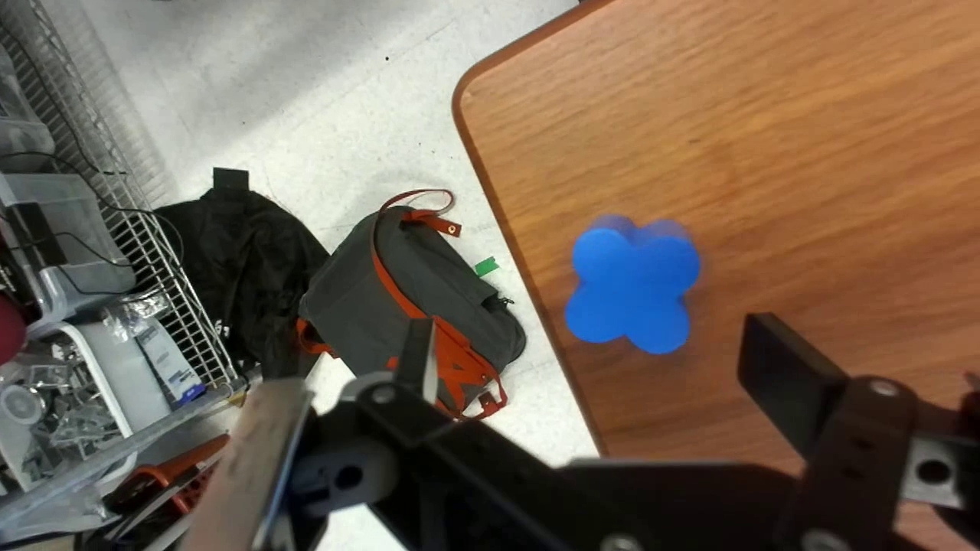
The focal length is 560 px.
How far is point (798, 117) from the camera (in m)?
0.18
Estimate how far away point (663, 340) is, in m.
0.17
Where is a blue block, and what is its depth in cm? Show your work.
Position in the image: (632, 291)
Edges: (577, 277), (689, 290)
Size in pixels = √((689 - 577)² + (290 - 277)²) = 113 px
Real size ≈ 3.3 cm
Distance = focal length · real size / size in pixels = 560 · 3.3 / 113 = 16.4 cm
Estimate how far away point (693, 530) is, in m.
0.08
